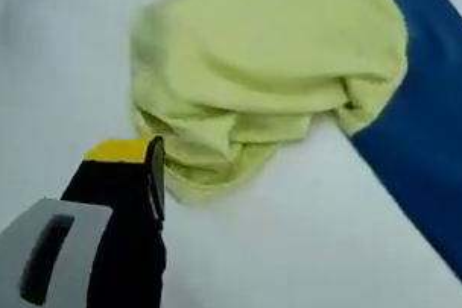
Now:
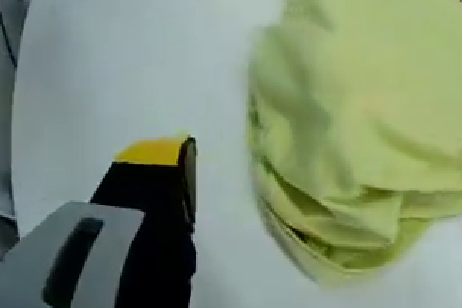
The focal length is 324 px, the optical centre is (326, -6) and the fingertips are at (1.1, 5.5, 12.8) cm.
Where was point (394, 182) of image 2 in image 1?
[230, 105]
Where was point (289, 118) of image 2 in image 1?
[151, 67]
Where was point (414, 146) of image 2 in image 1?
[255, 80]
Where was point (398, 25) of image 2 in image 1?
out of view
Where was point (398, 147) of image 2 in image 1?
[241, 82]
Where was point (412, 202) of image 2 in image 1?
[251, 125]
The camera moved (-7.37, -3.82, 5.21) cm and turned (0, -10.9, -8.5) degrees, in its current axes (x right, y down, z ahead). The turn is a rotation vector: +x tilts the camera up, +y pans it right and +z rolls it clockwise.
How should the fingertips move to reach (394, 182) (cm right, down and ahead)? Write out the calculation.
Same point in image 1: (230, 105)
Lens distortion: too large to triangulate
Estimated depth ≈ 14.3 cm
Right of the camera ≈ 3.4 cm
Down from the camera ≈ 9.7 cm
From the fingertips = (right, down, depth) − fingertips = (3.4, 9.7, 14.3) − (1.1, 5.5, 12.8) = (2.3, 4.2, 1.5) cm
If I closed now, would that point be between the fingertips? no
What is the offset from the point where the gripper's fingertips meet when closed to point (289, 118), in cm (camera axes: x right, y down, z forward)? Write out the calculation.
Same point in image 1: (151, 67)
Lens distortion: significant, but it mostly cancels in the depth
With the camera's turn undone = (151, 67) rotated by (0, 10.9, 8.5) degrees = (216, 41)
Parallax in y = 41 − 118 = -77 px
Pixels from centre = 41 − (-6) = 47 px
Depth = (focal length × move down − pixels from centre × move ahead) / parallax = (324 × (-3.82) − 47 × 5.21) / (-77) = (-1237.68 − 244.87) / (-77) = -1482.55 / (-77) = 19.3 cm
Right of the camera ≈ -2.3 cm
Down from the camera ≈ 7.9 cm
From the fingertips = (right, down, depth) − fingertips = (-2.3, 7.9, 19.3) − (1.1, 5.5, 12.8) = (-3.4, 2.4, 6.5) cm
If I closed now, would that point be between the fingertips? no
